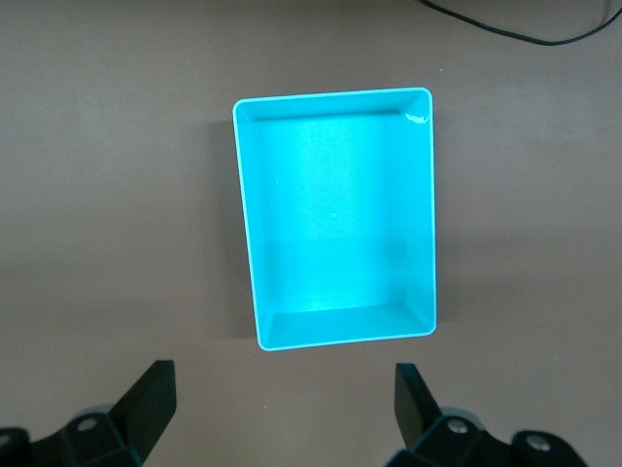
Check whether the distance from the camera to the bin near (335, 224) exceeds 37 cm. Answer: yes
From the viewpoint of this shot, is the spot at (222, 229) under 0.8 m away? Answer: yes
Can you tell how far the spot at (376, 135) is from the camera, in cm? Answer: About 54.3 cm from the camera.
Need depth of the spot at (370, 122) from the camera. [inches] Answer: Its depth is about 21.2 in.
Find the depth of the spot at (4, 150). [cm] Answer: About 52.0 cm.
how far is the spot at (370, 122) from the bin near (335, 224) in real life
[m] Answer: It comes to 0.156 m.
